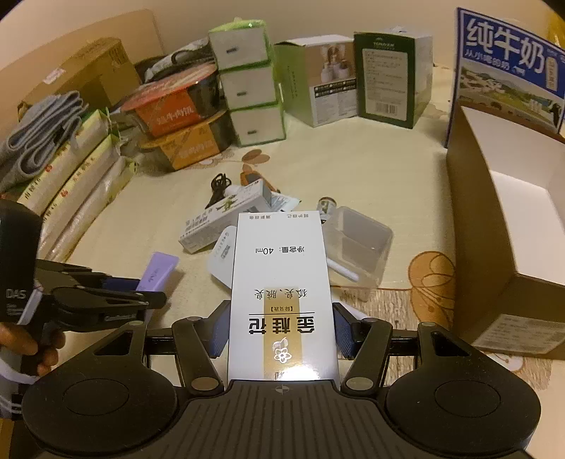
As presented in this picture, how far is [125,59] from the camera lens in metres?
0.641

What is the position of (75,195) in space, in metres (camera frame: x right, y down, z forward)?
(-0.404, -0.097, 0.395)

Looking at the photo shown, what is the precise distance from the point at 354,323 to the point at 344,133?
46.9 cm

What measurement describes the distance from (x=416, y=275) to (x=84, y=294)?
31.6 cm

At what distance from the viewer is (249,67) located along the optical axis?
1.248 ft

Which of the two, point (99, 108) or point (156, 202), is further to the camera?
point (99, 108)

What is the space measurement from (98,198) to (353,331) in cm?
55.6

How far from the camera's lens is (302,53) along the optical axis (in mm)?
399

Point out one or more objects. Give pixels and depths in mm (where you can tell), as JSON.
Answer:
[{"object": "open brown cardboard box", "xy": [501, 212], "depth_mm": 146}, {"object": "clear plastic container", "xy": [356, 244]}, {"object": "blue milk carton", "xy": [508, 67]}]

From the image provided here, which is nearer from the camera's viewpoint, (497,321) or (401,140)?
(497,321)

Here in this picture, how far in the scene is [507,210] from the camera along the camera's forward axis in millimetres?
289

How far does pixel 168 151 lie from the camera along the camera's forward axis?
0.453 m

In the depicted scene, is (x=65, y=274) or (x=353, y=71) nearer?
(x=65, y=274)

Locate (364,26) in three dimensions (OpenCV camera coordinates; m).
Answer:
(0.349, -0.923, 0.790)

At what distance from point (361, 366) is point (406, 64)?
531 mm

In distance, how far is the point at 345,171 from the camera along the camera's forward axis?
398 mm

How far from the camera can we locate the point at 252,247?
0.152 m

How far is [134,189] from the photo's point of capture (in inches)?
19.38
